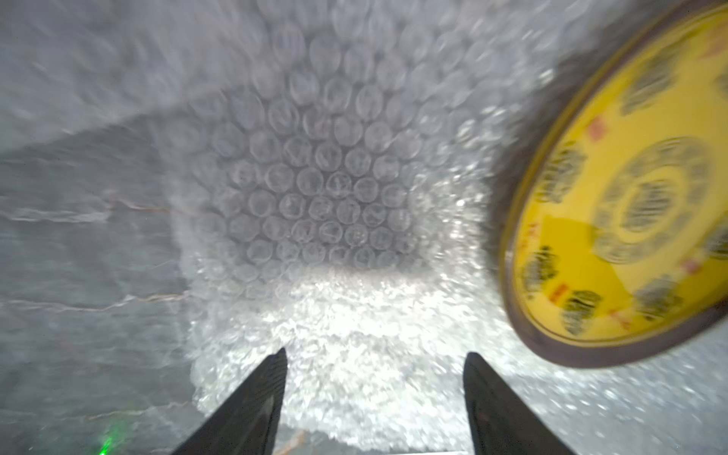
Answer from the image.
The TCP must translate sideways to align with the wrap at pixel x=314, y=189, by 0.019 m left.
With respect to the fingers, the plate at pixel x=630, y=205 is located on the right.
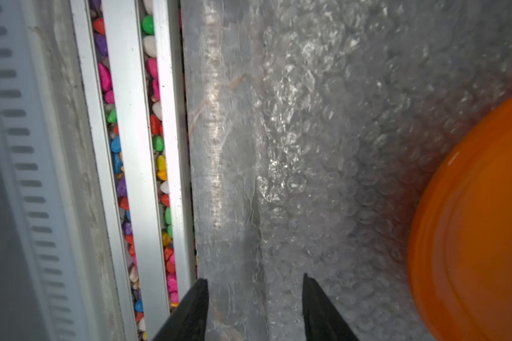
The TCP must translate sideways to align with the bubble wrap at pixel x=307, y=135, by 0.030 m right.
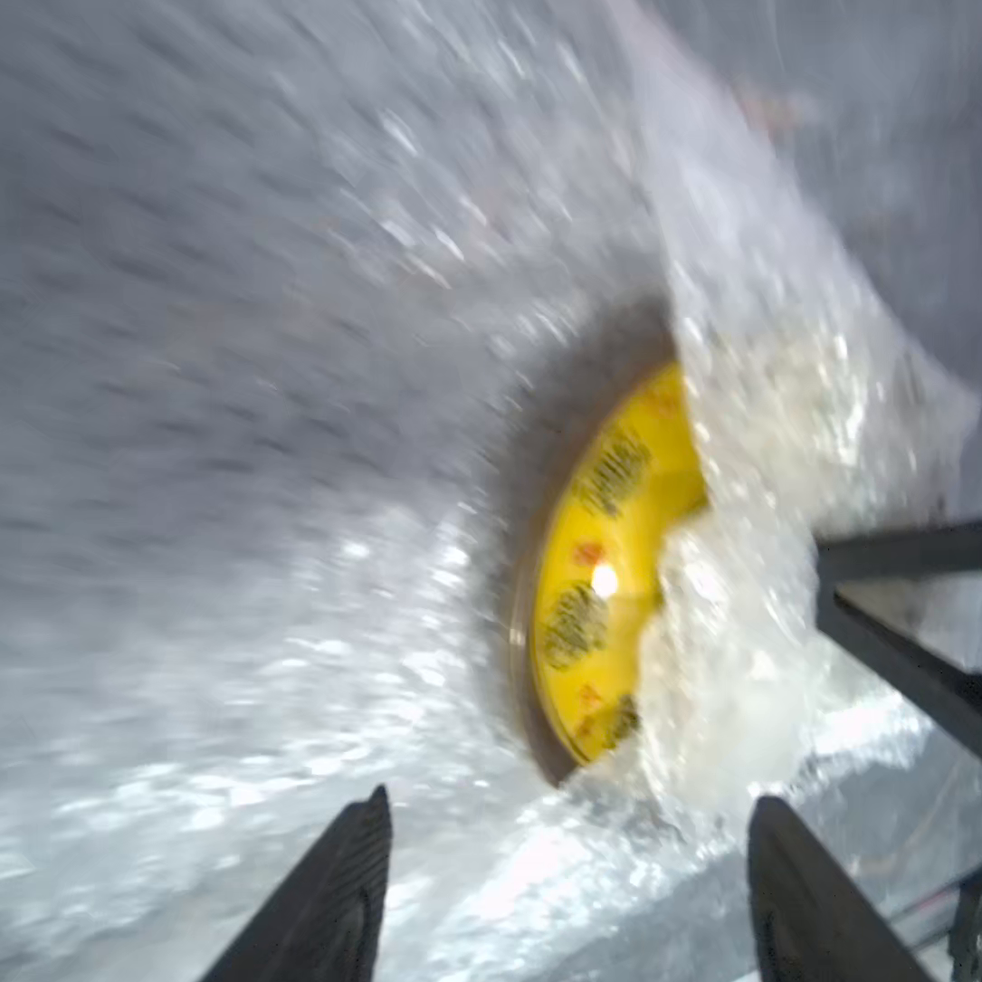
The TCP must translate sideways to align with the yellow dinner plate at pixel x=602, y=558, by 0.016 m right.
